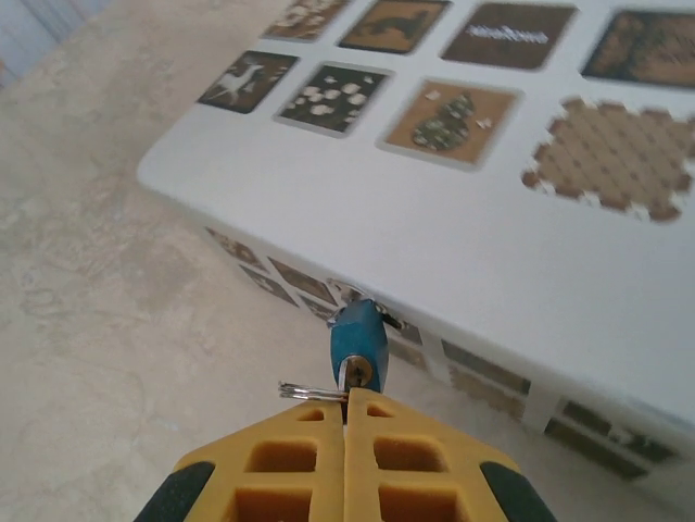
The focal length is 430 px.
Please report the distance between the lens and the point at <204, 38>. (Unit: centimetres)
41.7 cm
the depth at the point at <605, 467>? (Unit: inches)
5.9 in
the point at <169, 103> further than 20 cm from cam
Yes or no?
Yes
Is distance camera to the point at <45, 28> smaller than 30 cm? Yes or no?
No
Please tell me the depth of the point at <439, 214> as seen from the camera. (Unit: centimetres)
12.9 cm
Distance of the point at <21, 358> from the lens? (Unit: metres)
0.270 m
